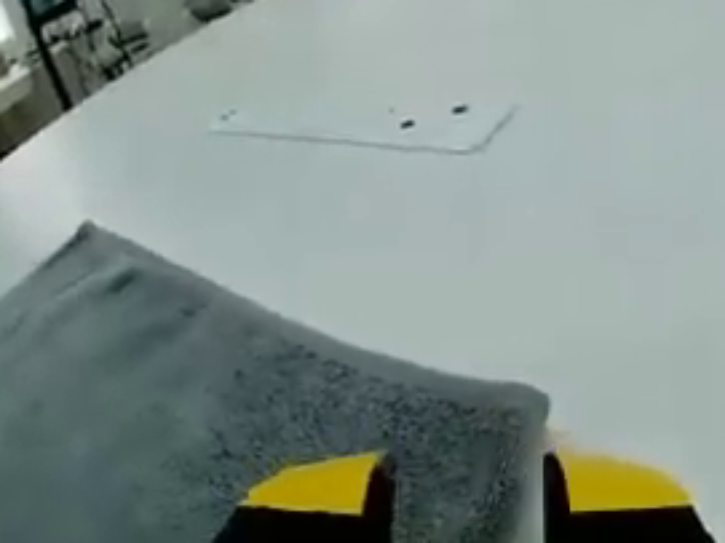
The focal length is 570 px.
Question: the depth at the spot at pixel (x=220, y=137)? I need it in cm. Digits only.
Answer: 44.5

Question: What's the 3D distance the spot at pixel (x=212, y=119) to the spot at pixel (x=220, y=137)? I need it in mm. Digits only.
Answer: 60

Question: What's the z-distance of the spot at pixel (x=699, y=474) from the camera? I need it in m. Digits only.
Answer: 0.131

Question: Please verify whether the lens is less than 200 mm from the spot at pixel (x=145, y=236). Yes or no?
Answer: No.

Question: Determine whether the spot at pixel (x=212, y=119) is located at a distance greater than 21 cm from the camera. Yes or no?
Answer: Yes.

